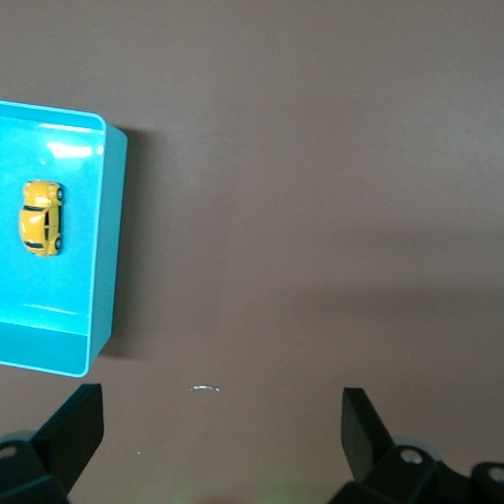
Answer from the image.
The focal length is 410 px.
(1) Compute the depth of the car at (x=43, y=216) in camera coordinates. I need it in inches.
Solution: The distance from the camera to the car at (x=43, y=216) is 21.4 inches.
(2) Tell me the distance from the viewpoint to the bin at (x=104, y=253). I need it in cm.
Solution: The estimated depth of the bin at (x=104, y=253) from the camera is 51.0 centimeters.
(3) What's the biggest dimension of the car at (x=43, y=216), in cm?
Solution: Measured along its longest side, the car at (x=43, y=216) is about 10.2 centimeters.
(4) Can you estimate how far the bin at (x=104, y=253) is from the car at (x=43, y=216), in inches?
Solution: The estimated distance from the bin at (x=104, y=253) to the car at (x=43, y=216) is 4.4 inches.
